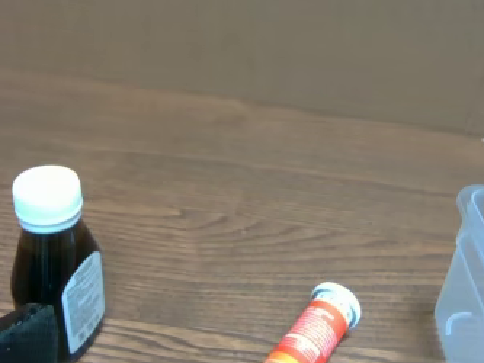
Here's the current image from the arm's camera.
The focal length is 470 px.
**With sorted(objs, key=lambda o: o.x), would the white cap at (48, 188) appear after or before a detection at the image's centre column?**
before

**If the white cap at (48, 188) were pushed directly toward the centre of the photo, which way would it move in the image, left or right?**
right

